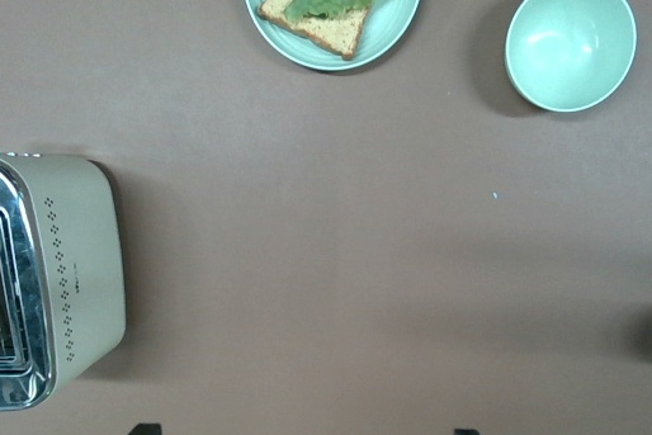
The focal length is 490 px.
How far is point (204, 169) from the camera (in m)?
0.608
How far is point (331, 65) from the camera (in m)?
0.561
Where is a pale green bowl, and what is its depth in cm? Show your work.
Pixel: (570, 51)
Edges: (506, 43), (636, 43)
Size in pixels = 636 - 506 = 130 px
Real size ≈ 13.2 cm
Distance from the camera = focal length · real size / size in pixels = 490 · 13.2 / 130 = 49.8 cm
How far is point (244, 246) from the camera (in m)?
0.625
